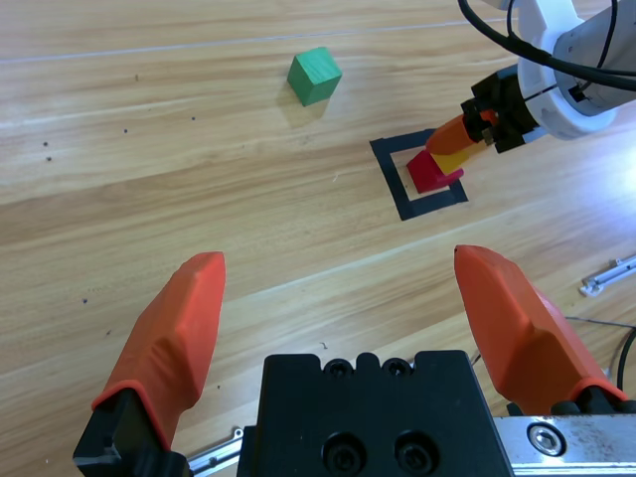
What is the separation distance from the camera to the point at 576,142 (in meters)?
0.571

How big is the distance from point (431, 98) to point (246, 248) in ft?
1.045

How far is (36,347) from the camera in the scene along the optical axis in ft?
1.027

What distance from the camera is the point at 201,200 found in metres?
0.385

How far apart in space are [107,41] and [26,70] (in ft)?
0.268

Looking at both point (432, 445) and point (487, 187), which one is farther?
point (487, 187)

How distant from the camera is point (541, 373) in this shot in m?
0.094

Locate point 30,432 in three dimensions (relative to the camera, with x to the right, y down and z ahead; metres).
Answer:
(-0.220, 0.147, 0.297)

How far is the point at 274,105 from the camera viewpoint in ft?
1.441

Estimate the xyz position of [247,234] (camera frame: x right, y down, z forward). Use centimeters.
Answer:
(-6.9, -0.8, 39.0)

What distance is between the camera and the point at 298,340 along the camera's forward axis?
37.6 centimetres

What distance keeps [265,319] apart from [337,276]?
0.086 metres

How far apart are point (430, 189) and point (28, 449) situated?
1.458 feet

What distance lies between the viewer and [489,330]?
0.112 m

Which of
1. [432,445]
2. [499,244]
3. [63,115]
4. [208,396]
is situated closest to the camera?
[432,445]

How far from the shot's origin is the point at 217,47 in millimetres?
438

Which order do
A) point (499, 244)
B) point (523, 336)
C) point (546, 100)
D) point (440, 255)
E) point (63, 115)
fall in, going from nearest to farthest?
1. point (523, 336)
2. point (546, 100)
3. point (63, 115)
4. point (440, 255)
5. point (499, 244)

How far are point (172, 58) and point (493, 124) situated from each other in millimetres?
336

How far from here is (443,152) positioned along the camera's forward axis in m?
0.403

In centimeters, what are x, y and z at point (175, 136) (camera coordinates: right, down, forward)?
(-14.4, -10.7, 39.6)

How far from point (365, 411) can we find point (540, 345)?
5.2 cm

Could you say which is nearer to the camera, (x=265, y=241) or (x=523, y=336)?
(x=523, y=336)

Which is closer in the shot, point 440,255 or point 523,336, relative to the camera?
point 523,336
